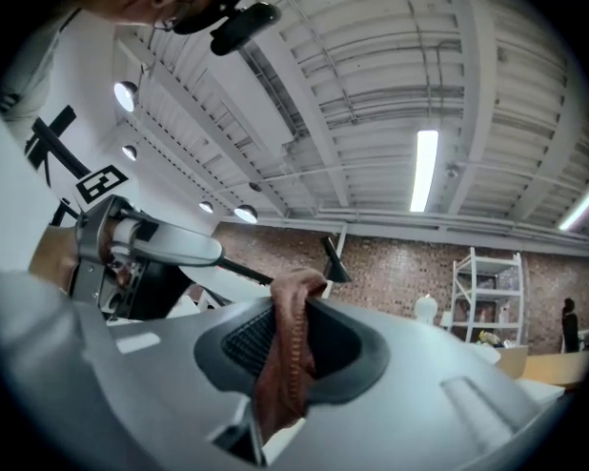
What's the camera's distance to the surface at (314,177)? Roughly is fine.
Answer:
~264 centimetres
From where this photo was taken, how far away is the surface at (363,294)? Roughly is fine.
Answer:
~225 centimetres
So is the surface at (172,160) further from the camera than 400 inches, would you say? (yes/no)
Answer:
No
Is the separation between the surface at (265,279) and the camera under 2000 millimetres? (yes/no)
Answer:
Yes
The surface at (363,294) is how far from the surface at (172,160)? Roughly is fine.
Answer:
~696 centimetres
